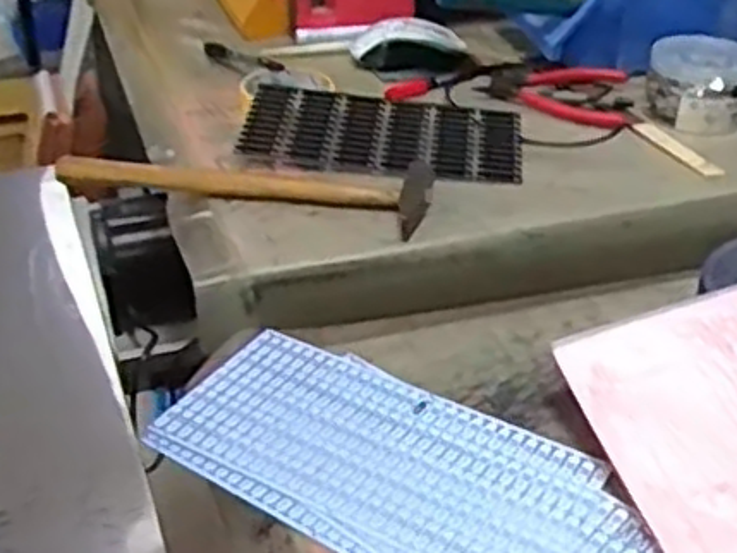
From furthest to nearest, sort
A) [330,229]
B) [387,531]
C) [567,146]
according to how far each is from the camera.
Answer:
[567,146] > [330,229] > [387,531]

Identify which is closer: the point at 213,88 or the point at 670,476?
the point at 670,476

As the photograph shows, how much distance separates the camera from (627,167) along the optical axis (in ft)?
2.858

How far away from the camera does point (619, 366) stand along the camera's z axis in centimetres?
58.5

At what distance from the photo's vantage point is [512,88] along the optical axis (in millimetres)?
1006

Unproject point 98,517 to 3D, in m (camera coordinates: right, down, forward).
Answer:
(-0.175, 0.157, 0.667)

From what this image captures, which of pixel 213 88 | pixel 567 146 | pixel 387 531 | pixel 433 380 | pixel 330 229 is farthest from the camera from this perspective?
pixel 213 88

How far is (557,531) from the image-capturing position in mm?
527

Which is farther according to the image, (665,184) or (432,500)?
(665,184)

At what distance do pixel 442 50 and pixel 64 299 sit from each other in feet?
1.518

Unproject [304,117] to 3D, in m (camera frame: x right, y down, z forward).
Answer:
(-0.057, -0.142, 0.915)

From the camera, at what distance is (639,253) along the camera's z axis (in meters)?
0.824

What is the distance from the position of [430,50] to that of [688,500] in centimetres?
64.6

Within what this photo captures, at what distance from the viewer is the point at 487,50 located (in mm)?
1140

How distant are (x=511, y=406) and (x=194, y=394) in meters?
0.189

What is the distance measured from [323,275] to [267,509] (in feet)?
0.784

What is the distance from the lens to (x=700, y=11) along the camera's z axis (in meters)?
1.016

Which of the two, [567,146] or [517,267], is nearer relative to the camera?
[517,267]

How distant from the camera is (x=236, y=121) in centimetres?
91.3

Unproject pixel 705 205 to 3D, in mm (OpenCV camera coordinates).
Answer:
(278, -59, 838)

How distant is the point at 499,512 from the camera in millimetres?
536

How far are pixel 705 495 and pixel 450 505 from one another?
0.430ft

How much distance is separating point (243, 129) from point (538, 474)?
18.32 inches
